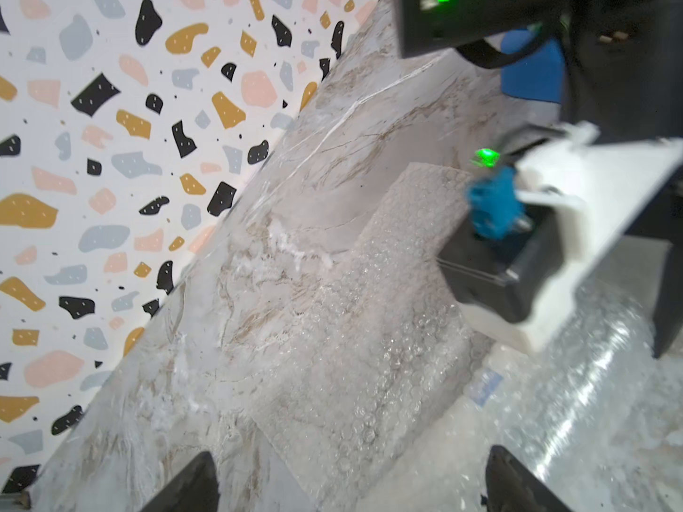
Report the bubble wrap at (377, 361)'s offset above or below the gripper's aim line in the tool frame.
down 0.093 m
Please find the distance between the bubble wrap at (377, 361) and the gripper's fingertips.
0.184 m
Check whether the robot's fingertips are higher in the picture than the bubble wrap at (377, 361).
no
